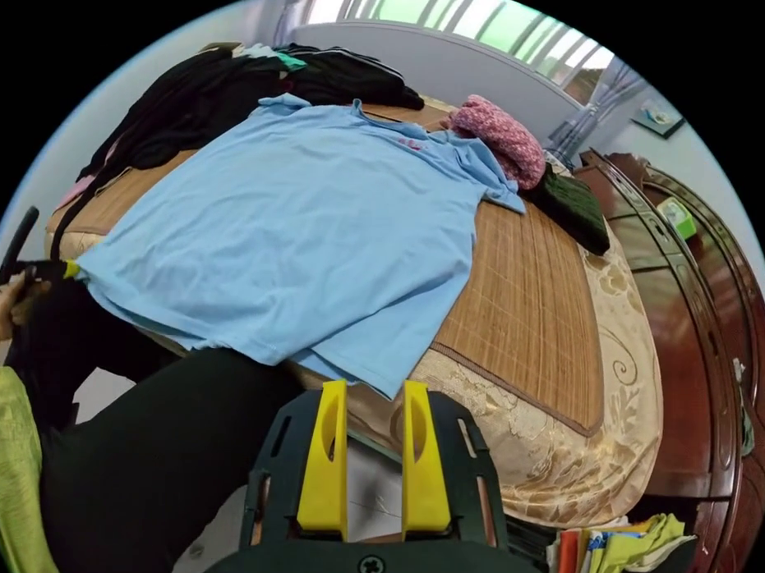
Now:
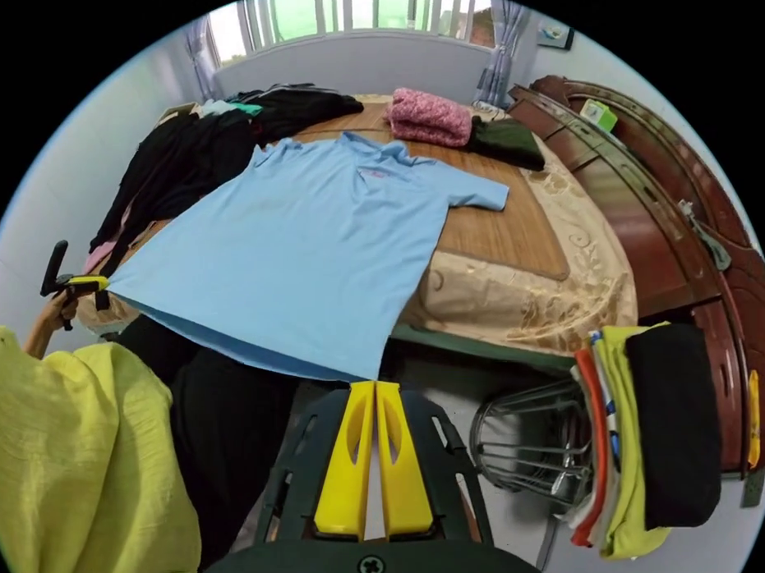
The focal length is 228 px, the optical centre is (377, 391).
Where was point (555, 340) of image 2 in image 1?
[549, 511]
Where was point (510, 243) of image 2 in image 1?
[553, 364]
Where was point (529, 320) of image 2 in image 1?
[531, 483]
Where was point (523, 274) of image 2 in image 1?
[553, 425]
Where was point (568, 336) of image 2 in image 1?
[565, 510]
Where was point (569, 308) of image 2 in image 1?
[584, 474]
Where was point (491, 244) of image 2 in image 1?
[531, 361]
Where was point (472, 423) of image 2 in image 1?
hidden
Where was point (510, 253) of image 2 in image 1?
[549, 383]
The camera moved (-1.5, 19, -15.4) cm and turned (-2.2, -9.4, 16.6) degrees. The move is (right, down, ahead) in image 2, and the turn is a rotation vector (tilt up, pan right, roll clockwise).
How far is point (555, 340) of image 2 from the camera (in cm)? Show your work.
Same point in image 1: (549, 511)
Lens distortion: too large to triangulate
Depth by eye ~ 37.1 cm
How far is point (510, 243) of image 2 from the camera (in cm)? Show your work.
Same point in image 1: (553, 364)
Lens distortion: too large to triangulate
Depth by eye ~ 37.5 cm
